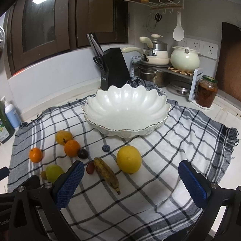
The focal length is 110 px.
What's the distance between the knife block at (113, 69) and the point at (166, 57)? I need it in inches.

11.8

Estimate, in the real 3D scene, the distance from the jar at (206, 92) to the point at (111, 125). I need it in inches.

17.2

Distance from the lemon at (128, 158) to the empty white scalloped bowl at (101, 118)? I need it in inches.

8.3

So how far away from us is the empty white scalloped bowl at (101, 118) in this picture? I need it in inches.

15.5

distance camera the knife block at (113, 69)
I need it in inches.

21.0

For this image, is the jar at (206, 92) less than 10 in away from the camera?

no

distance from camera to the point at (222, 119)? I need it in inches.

14.3

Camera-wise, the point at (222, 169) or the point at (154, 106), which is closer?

point at (222, 169)

